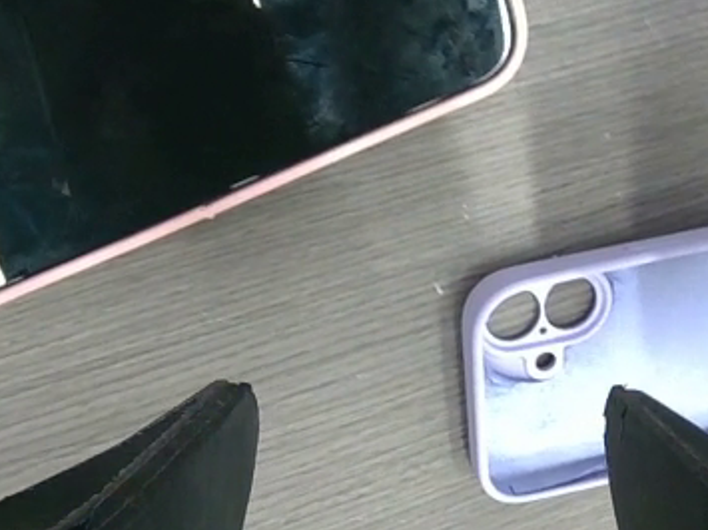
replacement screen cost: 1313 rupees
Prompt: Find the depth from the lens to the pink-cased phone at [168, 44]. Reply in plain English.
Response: Seen from the camera, the pink-cased phone at [168, 44] lies at a depth of 16.5 centimetres.

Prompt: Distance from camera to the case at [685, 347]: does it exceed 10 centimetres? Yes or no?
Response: Yes

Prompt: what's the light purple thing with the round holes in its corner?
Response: it's an empty phone case with camera cutouts.

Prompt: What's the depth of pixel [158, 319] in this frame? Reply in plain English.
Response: The depth at pixel [158, 319] is 19.9 centimetres.

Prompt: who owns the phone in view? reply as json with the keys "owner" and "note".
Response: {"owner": null, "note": "can't tell who owns it from the photo"}

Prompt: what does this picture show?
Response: a robot gripper's dark fingers over a greyish wood-grain surface, with a pink-edged phone at the top left and an empty lavender phone case at the right.

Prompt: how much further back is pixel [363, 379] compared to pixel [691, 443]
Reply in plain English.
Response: Taking pixel [691, 443] as the reference, pixel [363, 379] is farther away by 11.3 centimetres.

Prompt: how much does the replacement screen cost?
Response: 1313 rupees

